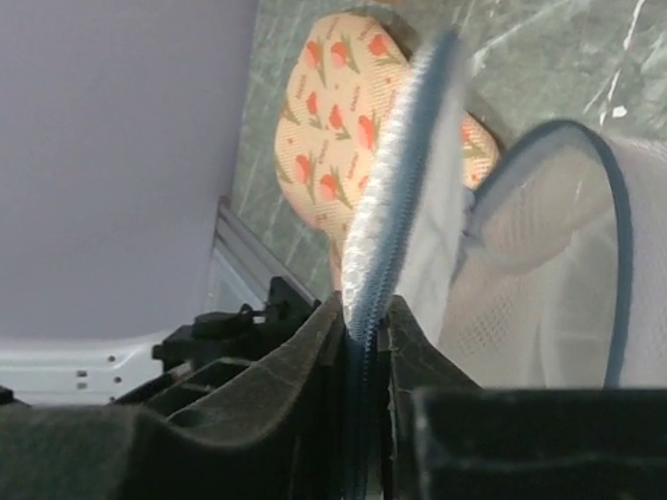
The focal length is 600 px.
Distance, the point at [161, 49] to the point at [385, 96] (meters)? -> 0.360 m
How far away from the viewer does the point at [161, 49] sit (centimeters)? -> 70.1 cm
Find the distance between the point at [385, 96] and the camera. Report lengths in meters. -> 0.452 m
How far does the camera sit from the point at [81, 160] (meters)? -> 0.714 m
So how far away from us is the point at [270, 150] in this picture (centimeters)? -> 69.6 cm
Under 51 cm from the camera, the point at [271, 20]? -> no
